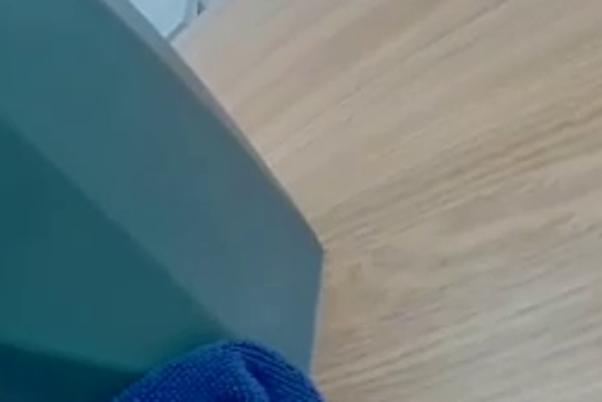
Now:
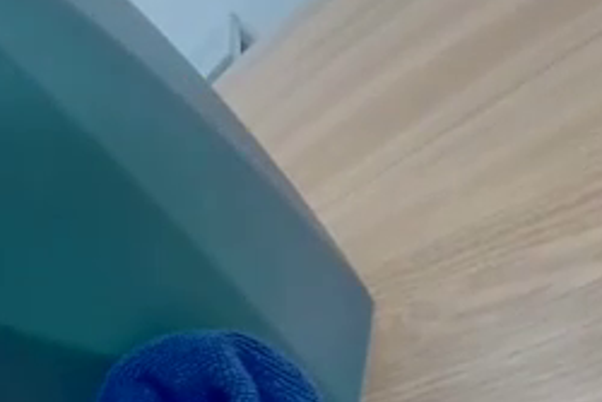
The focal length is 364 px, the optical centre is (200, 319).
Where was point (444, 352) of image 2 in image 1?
[422, 312]
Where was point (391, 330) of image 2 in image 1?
[349, 286]
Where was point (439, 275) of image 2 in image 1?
[411, 213]
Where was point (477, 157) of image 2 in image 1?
[454, 77]
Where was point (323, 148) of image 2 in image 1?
[272, 87]
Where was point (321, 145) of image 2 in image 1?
[269, 85]
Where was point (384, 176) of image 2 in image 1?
[339, 107]
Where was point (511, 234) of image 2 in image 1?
[504, 159]
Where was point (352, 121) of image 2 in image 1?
[305, 57]
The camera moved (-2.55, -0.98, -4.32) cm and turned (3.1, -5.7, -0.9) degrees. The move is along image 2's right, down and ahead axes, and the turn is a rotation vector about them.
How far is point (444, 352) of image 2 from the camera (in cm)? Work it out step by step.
Match in image 1: (422, 312)
Lens distortion: too large to triangulate
Estimated depth ≈ 14.1 cm
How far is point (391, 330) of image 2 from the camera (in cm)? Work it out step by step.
Match in image 1: (349, 286)
Lens distortion: too large to triangulate
Estimated depth ≈ 16.4 cm
